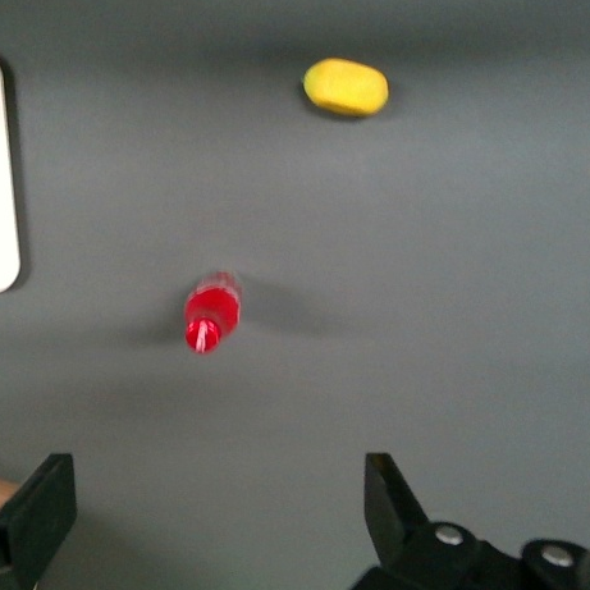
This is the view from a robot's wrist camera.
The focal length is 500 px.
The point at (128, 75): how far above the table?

0.0 inches.

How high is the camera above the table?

21.9 inches.

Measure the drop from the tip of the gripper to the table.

16.4 inches.

